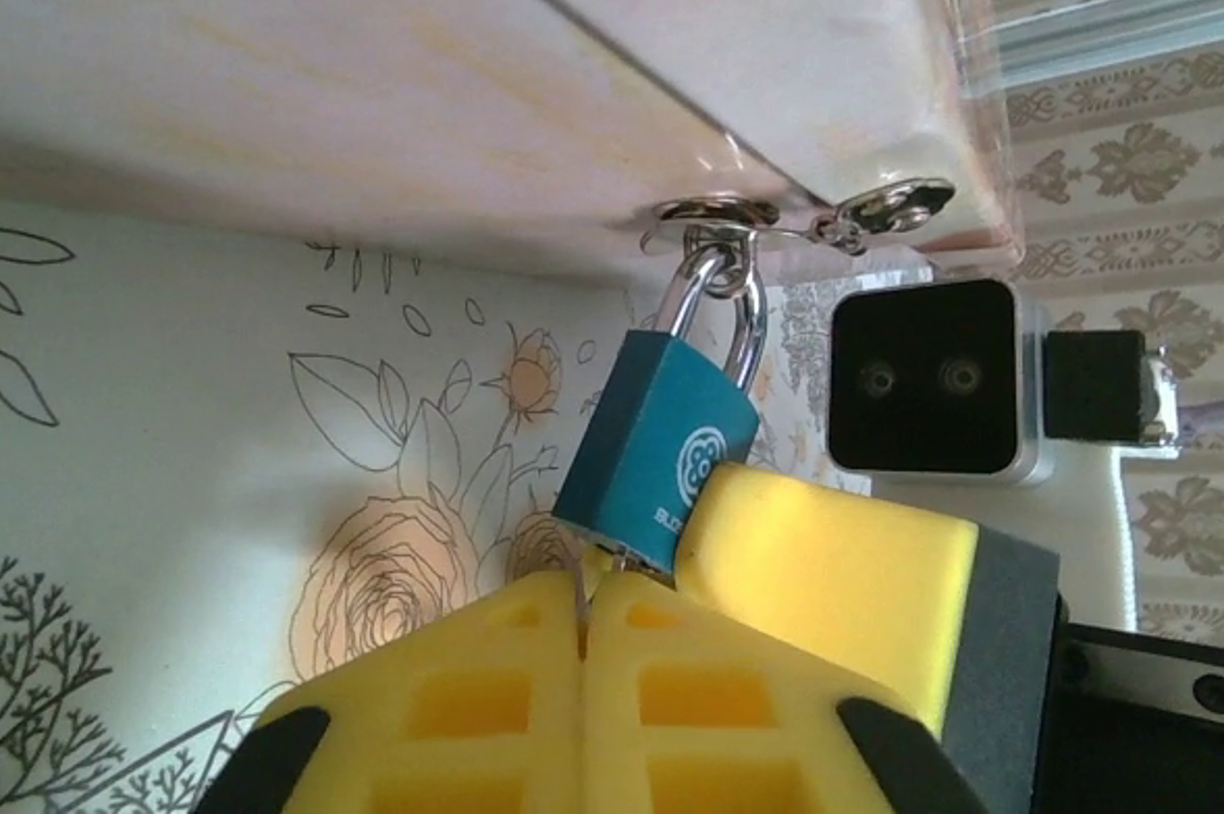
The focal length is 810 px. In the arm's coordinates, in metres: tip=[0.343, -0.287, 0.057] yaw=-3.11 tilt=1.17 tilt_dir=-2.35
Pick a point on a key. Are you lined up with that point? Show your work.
Key: pixel (580, 586)
Going straight down, the gripper lands at: (332, 597)
Offset right in the picture ≈ -0.007 m (measured parallel to the ground, though from here the point appears right of the landing spot)
Offset up in the picture ≈ 0.004 m
Picture right, in the arm's axes = (cos(yaw), sin(yaw)) = (cos(-3.11), sin(-3.11)) = (-1.000, -0.032)
Picture up, in the arm's axes = (-sin(yaw), cos(yaw)) = (0.032, -1.000)
Move = offset right × picture right + offset up × picture up = -0.007 × (-1.000, -0.032) + 0.004 × (0.032, -1.000) = (0.007, -0.004) m
Target = tip + move = (0.343, -0.287) + (0.007, -0.004) = (0.350, -0.291) m
Length of the move = √(0.007² + (-0.004)²) = 0.008 m
Lined up (within 0.02 m)? 0.008 < 0.02, so yes
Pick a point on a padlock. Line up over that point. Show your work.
Padlock: pixel (655, 445)
Going straight down, the gripper lands at: (332, 597)
Offset right in the picture ≈ -0.002 m
Offset up in the picture ≈ 0.019 m
Picture right, in the arm's axes = (cos(yaw), sin(yaw)) = (cos(-3.11), sin(-3.11)) = (-1.000, -0.032)
Picture up, in the arm's axes = (-sin(yaw), cos(yaw)) = (0.032, -1.000)
Move = offset right × picture right + offset up × picture up = -0.002 × (-1.000, -0.032) + 0.019 × (0.032, -1.000) = (0.003, -0.019) m
Target = tip + move = (0.343, -0.287) + (0.003, -0.019) = (0.346, -0.306) m
Length of the move = √(0.003² + (-0.019)²) = 0.019 m
Already lined up (within 0.02 m)? 0.019 < 0.02, so yes
